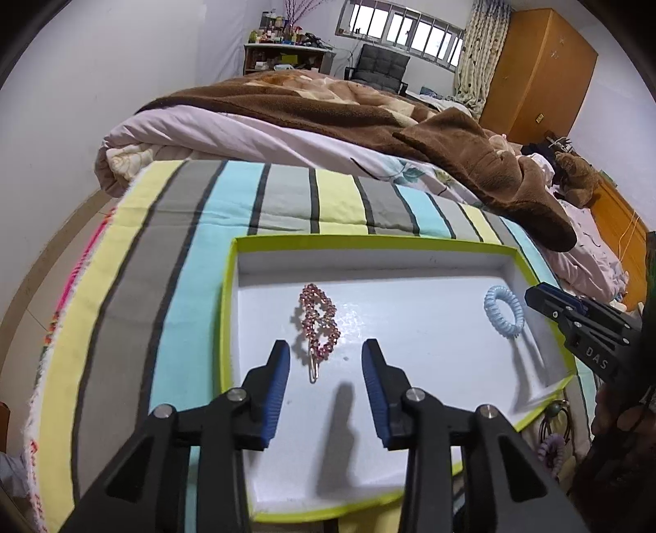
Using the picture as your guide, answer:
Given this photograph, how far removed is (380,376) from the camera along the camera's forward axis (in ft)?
0.286

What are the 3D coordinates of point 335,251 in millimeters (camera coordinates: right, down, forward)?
(7, -21, 170)

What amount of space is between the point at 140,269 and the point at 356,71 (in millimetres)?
2497

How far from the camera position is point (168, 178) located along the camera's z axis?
0.215 m

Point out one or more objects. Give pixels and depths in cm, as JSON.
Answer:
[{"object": "pink hair clip", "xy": [319, 324], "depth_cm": 15.3}, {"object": "white tray", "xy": [410, 256], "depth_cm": 19.1}]

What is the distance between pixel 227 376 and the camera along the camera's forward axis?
0.332ft

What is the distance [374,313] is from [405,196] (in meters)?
0.175

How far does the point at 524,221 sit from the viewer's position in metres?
0.416

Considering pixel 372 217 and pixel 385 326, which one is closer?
pixel 385 326

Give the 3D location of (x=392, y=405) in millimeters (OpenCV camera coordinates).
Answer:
(22, 39, 72)

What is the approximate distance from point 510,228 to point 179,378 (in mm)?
453

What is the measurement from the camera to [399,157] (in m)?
0.477

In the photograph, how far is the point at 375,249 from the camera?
0.581 feet

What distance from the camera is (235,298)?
0.144m

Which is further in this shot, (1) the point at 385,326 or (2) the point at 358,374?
(1) the point at 385,326

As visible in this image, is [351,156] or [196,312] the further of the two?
[351,156]

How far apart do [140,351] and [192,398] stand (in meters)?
0.046

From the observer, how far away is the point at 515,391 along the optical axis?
0.488 ft
